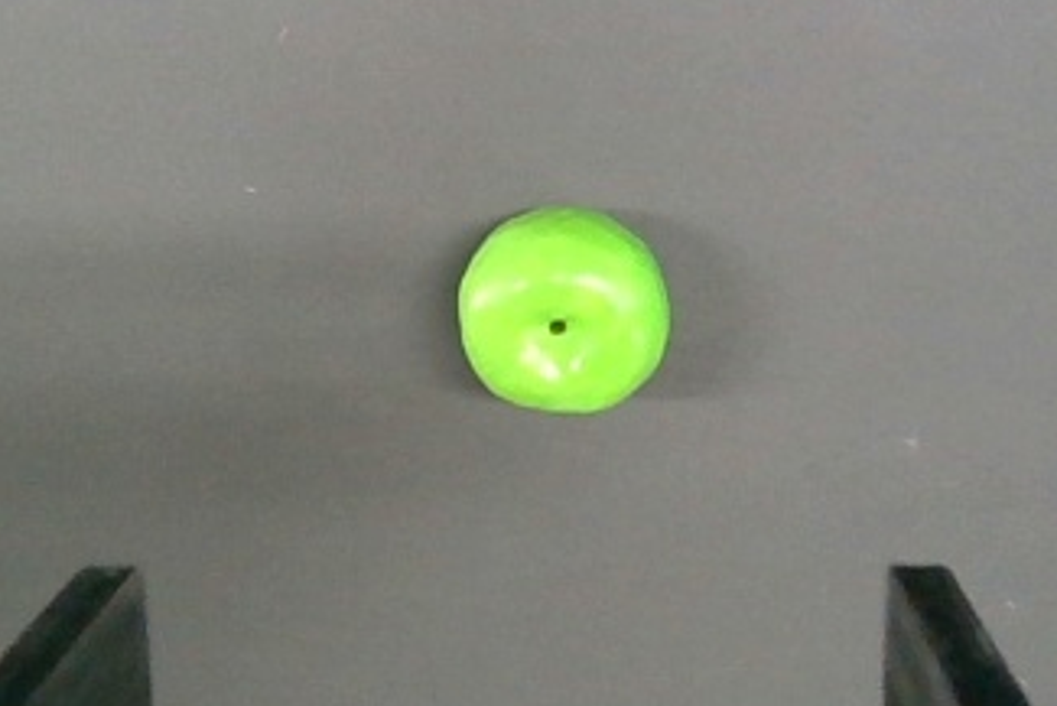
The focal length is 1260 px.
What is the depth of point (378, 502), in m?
0.536
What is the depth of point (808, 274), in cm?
51.7
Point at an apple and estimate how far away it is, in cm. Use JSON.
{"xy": [567, 310], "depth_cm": 45.1}
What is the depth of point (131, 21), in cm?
50.1
